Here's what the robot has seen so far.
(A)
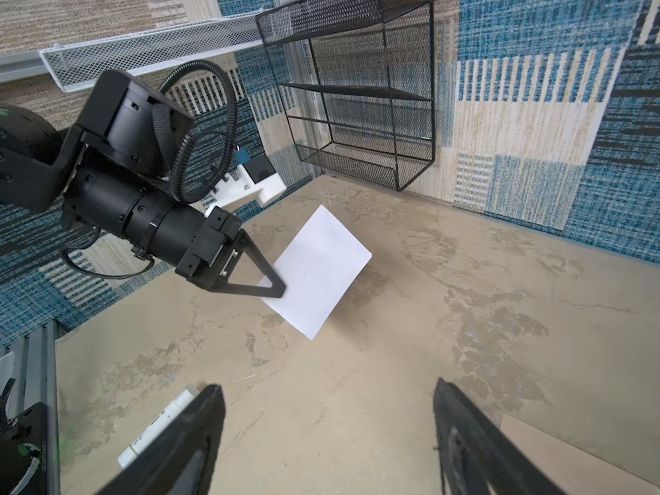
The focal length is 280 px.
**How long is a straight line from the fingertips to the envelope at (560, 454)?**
30.5 centimetres from the fingertips.

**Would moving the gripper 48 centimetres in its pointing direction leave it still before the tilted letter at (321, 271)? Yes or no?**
No

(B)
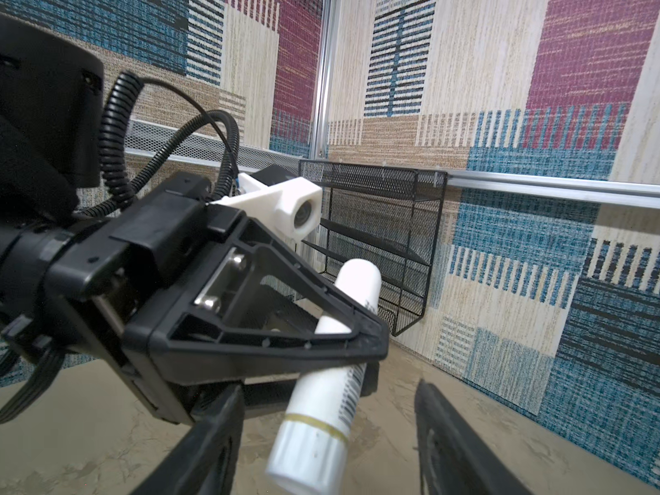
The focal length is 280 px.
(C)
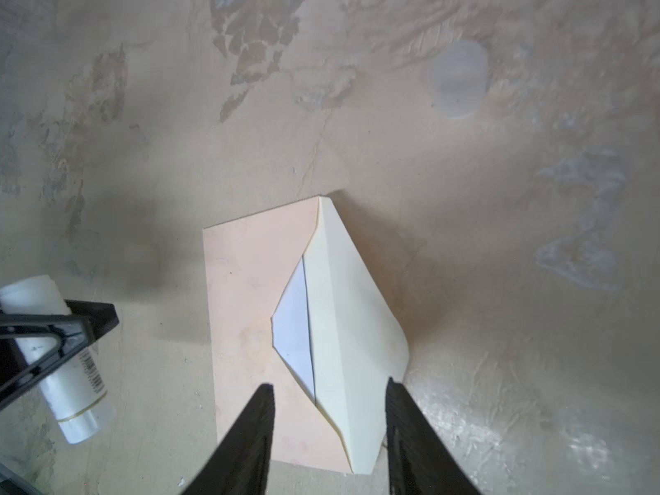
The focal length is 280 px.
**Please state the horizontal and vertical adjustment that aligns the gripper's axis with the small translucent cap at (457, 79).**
7.1 centimetres to the right and 9.4 centimetres up to line up with the small translucent cap at (457, 79).

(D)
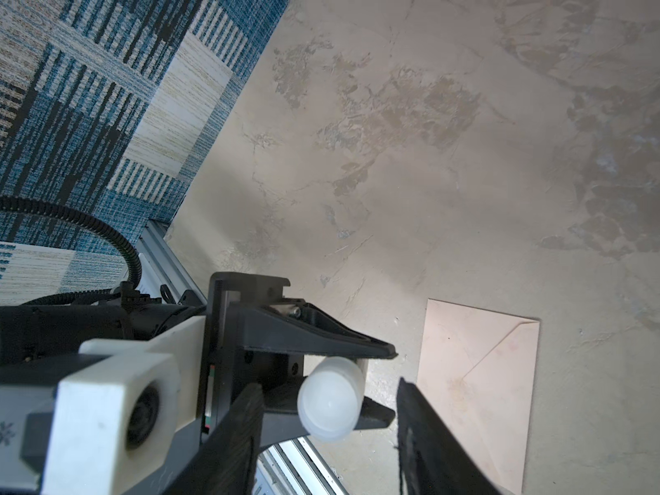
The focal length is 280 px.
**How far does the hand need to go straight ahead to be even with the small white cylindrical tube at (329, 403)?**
Around 1.3 centimetres forward.

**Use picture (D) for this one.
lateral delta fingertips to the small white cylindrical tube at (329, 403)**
0.1 centimetres to the right to line up with the small white cylindrical tube at (329, 403).

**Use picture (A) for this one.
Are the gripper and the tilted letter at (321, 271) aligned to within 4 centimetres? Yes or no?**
No

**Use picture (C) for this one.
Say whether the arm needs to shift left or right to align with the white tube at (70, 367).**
I'd say left.

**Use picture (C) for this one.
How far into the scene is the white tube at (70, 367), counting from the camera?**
16.0 centimetres from the camera.

